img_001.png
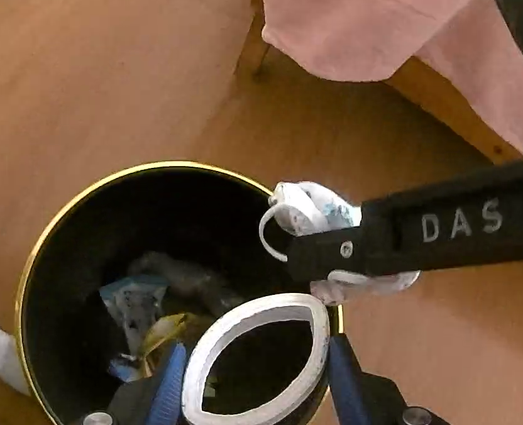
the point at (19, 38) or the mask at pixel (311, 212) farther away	the point at (19, 38)
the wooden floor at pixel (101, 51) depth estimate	647 mm
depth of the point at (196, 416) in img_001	110 mm
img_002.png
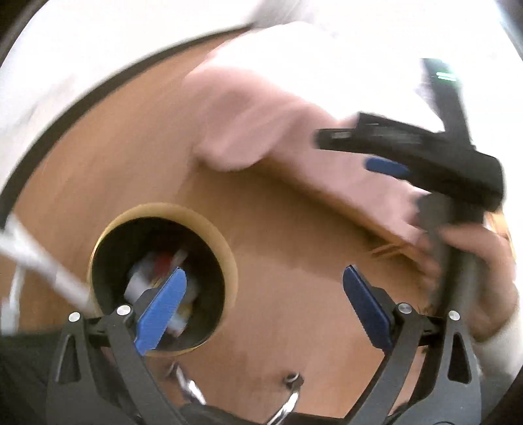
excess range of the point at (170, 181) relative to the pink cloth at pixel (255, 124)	258 mm
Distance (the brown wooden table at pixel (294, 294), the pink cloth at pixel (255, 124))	519 mm
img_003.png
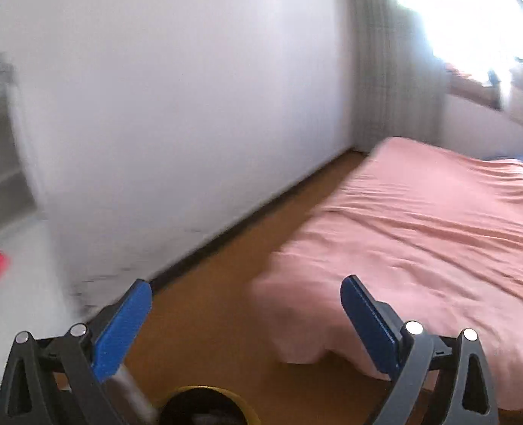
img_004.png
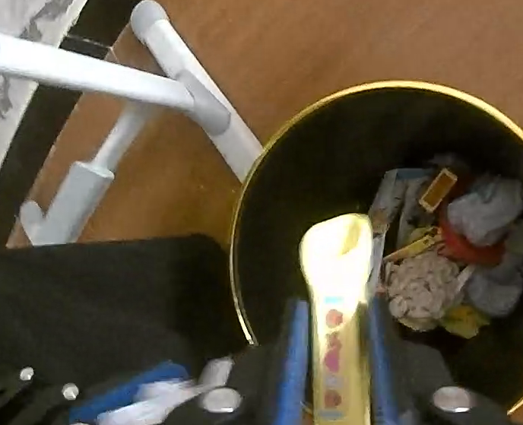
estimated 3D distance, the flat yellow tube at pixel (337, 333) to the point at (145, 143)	828 mm
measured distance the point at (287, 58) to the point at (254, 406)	689 mm
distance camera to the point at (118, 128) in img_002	640 mm
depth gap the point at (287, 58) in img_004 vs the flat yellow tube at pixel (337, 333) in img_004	594 mm
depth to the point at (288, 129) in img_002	387 mm
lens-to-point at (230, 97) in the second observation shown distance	345 mm
